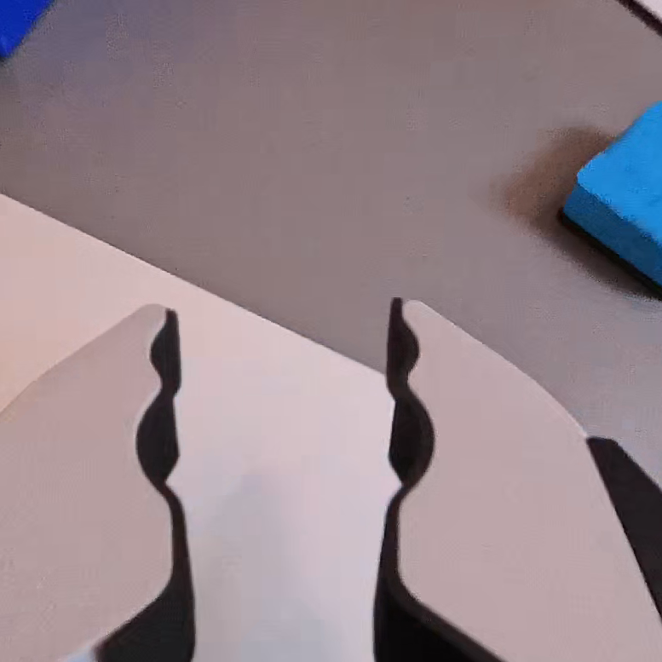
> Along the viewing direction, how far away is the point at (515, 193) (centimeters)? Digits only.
25.1
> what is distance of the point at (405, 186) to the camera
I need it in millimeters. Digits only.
251
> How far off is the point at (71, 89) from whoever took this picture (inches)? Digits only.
10.6
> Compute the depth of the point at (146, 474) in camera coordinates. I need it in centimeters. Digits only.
9.4
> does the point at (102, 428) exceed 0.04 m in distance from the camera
Yes.
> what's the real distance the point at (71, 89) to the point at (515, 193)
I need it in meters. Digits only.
0.176
